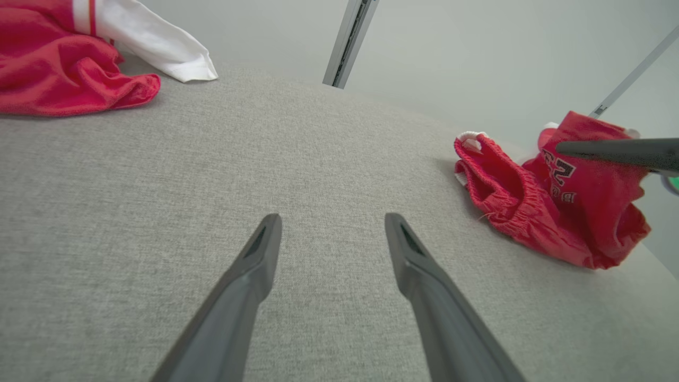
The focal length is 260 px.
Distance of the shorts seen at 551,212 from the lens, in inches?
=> 9.2in from the camera.
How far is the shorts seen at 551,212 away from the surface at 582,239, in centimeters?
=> I get 4.1cm.
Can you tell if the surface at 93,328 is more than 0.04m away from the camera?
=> Yes.
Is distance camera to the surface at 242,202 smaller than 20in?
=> Yes.
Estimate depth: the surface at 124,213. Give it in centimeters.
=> 13.6cm.
